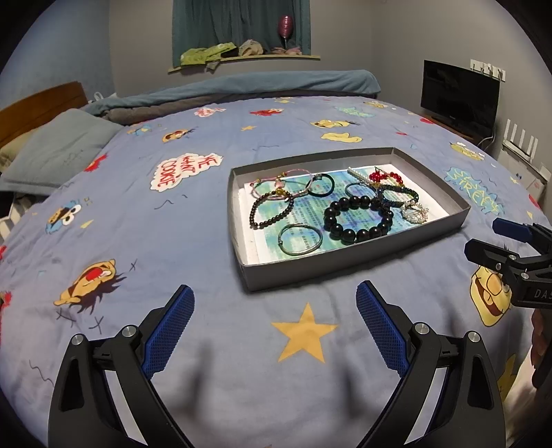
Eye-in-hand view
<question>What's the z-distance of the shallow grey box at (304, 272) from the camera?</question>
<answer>Estimated at 17.7cm.</answer>
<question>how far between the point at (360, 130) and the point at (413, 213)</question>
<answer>Best guess: 37.3cm.</answer>
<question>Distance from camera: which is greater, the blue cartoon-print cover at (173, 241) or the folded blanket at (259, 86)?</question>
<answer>The folded blanket, I'd say.</answer>
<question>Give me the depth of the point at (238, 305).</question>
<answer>Close to 17.2cm.</answer>
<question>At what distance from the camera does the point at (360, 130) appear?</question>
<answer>Around 51.3cm.</answer>
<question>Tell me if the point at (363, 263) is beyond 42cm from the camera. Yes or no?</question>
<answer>No.</answer>
